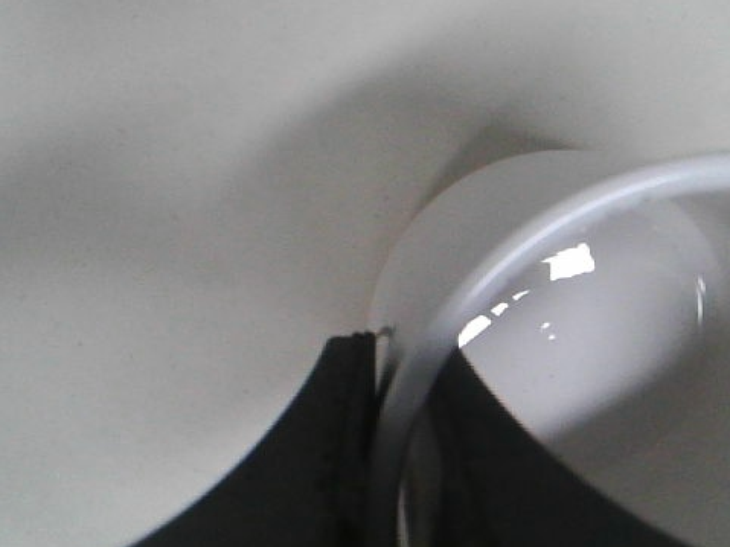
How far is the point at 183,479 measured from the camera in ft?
0.58

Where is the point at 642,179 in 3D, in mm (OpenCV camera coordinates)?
(35, -12, 93)

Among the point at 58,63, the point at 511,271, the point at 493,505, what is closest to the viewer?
the point at 493,505

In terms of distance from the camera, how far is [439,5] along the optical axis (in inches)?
6.85

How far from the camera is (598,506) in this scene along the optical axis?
7.5cm

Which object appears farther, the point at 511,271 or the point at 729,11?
the point at 729,11

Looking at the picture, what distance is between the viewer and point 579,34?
180mm

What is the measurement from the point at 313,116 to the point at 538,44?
0.06 m

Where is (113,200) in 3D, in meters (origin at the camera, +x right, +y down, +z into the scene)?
(-0.056, -0.016, 0.167)

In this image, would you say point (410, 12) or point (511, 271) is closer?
point (511, 271)

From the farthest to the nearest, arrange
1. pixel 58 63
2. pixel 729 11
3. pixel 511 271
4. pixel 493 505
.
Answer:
pixel 729 11, pixel 58 63, pixel 511 271, pixel 493 505

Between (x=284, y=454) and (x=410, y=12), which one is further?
(x=410, y=12)

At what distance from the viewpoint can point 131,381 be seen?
172mm

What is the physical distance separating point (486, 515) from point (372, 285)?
10.9cm

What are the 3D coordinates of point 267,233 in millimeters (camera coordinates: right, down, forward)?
(-23, -9, 174)

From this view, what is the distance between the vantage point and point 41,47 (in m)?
0.16

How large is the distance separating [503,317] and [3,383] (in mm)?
112

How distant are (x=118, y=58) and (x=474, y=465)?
125 mm

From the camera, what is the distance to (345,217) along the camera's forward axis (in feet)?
0.58

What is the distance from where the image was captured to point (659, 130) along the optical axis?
18.7 cm

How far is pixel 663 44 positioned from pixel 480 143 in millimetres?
54

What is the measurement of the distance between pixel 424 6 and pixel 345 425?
0.12 m

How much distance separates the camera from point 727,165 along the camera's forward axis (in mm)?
94
